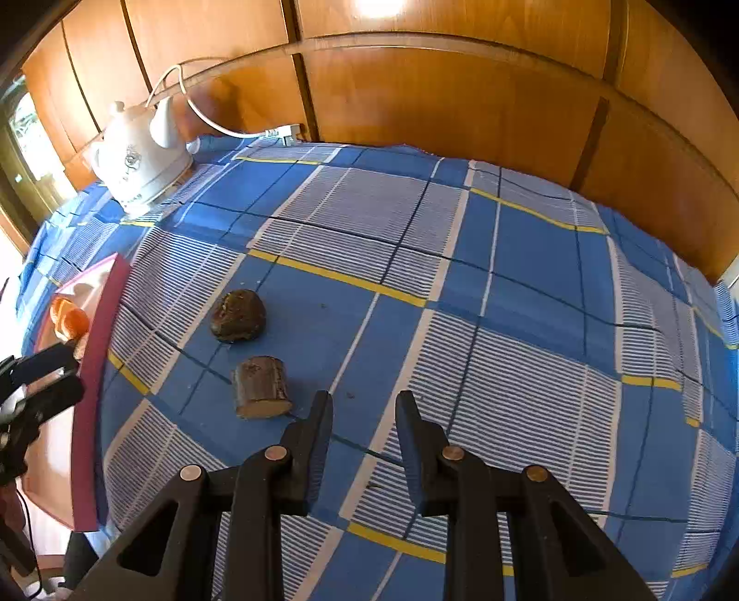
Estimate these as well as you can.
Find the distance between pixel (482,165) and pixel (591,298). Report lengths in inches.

Just about 8.1 in.

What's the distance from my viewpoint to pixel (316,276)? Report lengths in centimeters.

Somewhere near 22.3 cm.

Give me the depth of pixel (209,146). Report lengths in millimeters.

Pixel (209,146) sits about 409 mm away.

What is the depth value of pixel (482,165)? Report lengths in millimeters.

Roughly 289 mm.

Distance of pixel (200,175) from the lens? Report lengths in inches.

Looks like 13.8 in.

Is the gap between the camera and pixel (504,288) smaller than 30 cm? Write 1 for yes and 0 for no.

1

